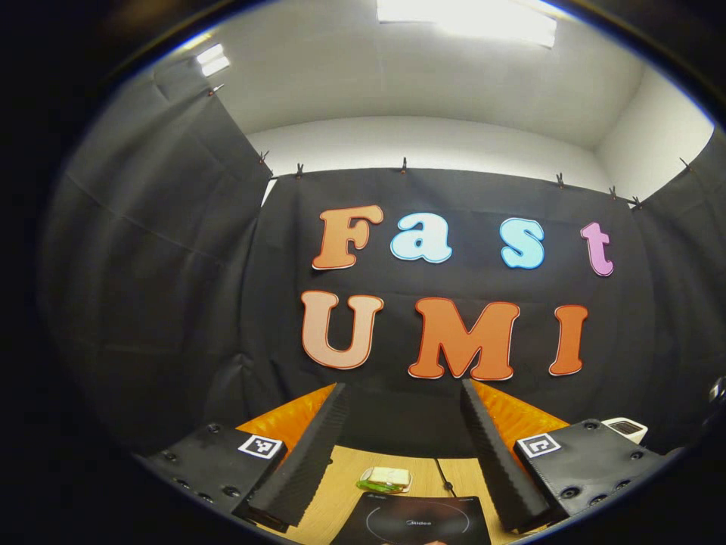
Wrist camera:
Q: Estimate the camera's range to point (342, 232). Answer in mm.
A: 988
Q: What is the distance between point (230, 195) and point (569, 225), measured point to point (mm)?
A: 1472
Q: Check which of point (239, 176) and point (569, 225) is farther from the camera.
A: point (239, 176)
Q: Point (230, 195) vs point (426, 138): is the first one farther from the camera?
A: no
